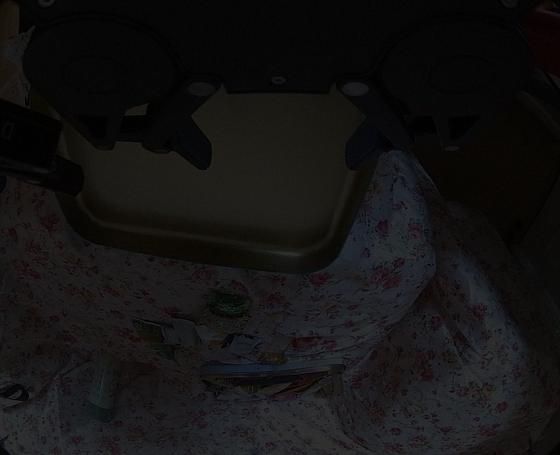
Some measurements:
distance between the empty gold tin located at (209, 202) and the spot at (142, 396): 606mm
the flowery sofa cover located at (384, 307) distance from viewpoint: 362mm
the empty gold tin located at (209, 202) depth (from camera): 254mm
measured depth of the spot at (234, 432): 476mm
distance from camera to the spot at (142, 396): 511mm
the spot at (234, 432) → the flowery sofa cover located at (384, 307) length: 470mm
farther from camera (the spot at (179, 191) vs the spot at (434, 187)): the spot at (434, 187)
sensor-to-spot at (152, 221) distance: 267mm
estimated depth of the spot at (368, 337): 417mm
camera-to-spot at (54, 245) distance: 261mm
